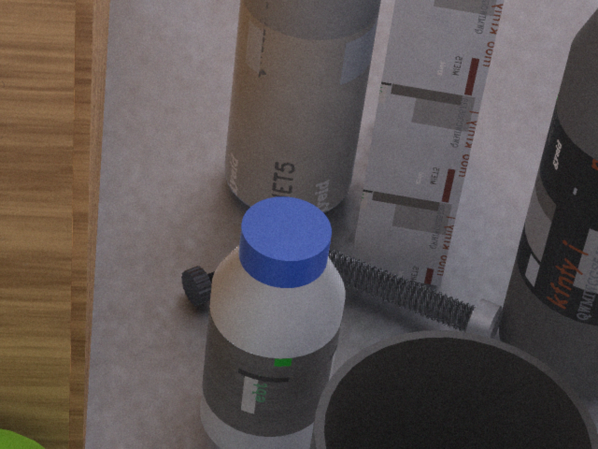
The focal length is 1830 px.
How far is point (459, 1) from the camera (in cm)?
62.9
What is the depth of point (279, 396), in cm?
63.1
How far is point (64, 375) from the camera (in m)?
0.58
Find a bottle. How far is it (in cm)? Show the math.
Position in the image: (272, 329)
Edges: (209, 318), (339, 331)
Apparent size = sqrt((339 - 209)**2 + (331 - 318)**2) = 131 px
Real size ~ 4.5 cm
Depth = focal length * real size / apparent size = 1830 * 4.5 / 131 = 62.9 cm
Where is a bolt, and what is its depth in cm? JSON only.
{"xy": [419, 296], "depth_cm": 70.4}
